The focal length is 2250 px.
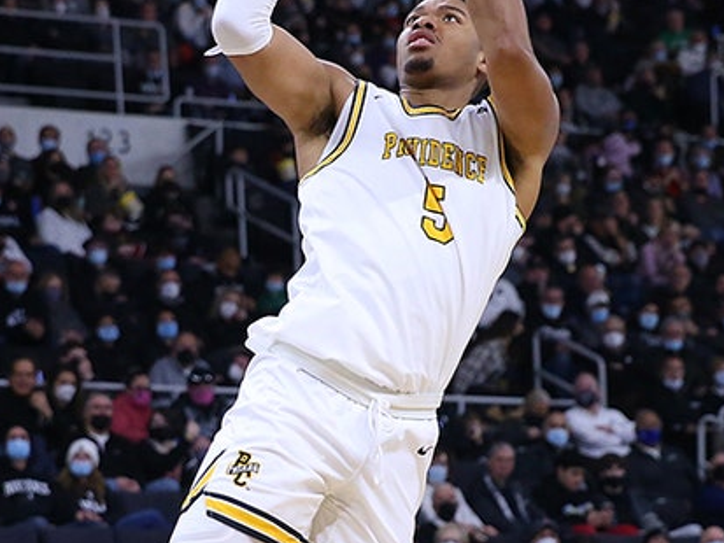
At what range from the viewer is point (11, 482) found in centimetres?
1511

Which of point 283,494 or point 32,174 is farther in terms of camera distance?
point 32,174

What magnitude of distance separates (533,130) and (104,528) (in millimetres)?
9175

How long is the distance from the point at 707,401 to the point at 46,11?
26.8 feet

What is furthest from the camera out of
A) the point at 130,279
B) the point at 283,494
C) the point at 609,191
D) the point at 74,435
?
the point at 609,191

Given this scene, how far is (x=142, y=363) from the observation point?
17654mm

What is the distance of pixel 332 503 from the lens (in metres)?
5.72

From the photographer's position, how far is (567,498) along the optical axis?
17.3m

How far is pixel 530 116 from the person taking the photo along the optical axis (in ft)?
20.1

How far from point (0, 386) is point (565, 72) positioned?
434 inches

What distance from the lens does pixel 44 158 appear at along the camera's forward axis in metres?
19.7

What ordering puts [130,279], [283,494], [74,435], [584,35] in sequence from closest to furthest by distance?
1. [283,494]
2. [74,435]
3. [130,279]
4. [584,35]

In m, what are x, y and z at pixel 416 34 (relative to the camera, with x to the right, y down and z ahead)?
(0.15, -0.66, 6.22)

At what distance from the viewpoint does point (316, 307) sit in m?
5.74

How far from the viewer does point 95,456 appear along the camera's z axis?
1556cm

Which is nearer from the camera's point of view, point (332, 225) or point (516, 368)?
point (332, 225)

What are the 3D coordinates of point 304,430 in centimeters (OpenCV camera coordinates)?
(-14, 40, 563)

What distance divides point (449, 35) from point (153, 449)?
1002cm

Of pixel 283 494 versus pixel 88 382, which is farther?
pixel 88 382

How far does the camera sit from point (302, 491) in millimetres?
5598

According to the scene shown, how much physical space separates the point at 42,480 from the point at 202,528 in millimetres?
9906

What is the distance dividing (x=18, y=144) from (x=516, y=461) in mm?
6627

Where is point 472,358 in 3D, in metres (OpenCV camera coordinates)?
(0.93, 0.73, 18.90)
